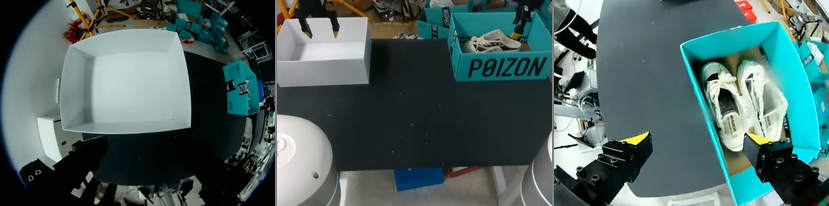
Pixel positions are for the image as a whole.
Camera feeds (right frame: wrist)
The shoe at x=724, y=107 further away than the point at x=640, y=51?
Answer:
Nope.
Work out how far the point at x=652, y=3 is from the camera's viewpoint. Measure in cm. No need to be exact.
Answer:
Somewhere near 43 cm.
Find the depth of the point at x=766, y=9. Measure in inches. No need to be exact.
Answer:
Roughly 45 in from the viewpoint.
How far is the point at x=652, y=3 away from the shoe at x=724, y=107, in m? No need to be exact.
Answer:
Approximately 0.56 m.
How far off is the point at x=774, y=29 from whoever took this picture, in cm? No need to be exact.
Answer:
Roughly 26 cm.
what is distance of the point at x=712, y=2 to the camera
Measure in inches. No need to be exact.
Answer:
The point at x=712, y=2 sits about 16 in away.
